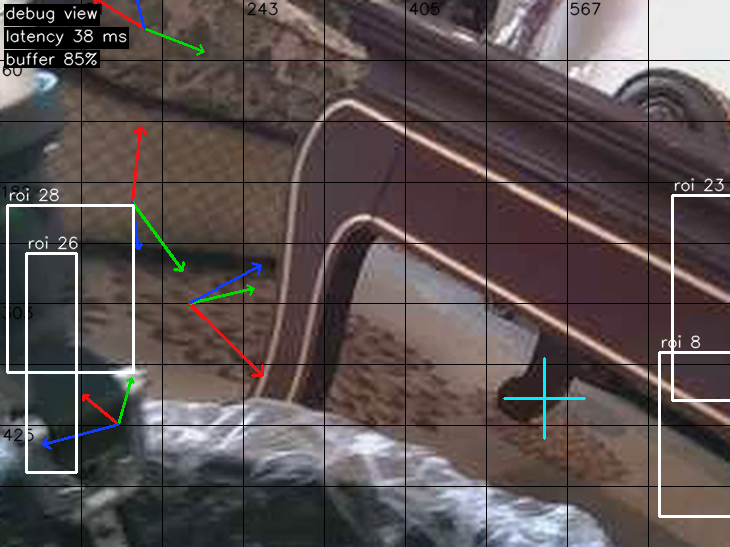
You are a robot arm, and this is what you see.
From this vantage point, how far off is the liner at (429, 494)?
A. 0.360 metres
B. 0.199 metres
A
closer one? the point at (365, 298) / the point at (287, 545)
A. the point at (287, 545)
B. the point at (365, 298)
A
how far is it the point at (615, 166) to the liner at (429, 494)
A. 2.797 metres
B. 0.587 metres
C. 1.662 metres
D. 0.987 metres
B
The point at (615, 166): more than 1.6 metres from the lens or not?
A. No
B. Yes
A
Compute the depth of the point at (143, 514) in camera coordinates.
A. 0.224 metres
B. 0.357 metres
B
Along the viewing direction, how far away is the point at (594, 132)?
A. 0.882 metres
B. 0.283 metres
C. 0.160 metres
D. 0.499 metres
A
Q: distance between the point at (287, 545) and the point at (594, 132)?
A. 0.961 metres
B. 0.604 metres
B
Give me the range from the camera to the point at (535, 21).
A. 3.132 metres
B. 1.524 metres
A
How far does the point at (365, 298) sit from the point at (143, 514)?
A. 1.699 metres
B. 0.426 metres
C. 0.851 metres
A
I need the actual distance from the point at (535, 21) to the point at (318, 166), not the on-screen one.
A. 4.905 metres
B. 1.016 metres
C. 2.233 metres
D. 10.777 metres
C
